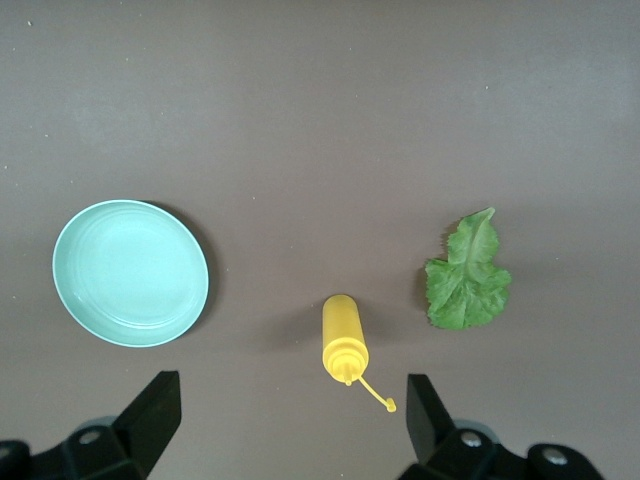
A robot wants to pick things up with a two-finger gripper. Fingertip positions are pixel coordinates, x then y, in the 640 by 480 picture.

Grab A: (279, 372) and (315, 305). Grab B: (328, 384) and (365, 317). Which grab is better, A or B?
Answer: B

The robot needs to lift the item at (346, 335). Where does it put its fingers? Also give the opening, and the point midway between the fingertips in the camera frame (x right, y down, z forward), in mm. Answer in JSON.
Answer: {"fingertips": [[313, 353], [376, 346]], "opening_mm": 66, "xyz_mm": [24, 114, 405]}

